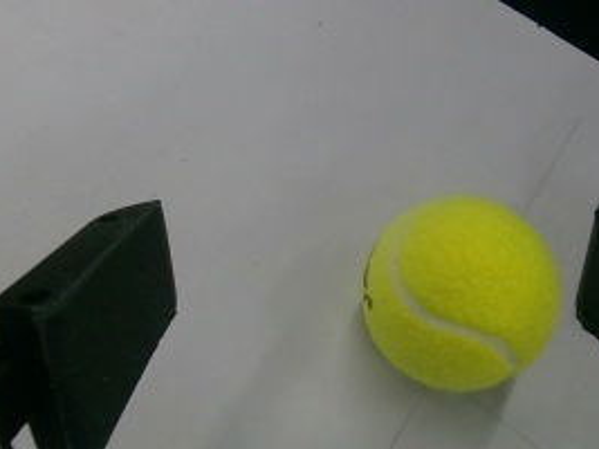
To pick up the tennis ball, how wide is it across?
a) 121 mm
b) 43 mm
c) 61 mm
d) 86 mm
=> c
The tennis ball — depth?
a) 141 mm
b) 297 mm
=> a
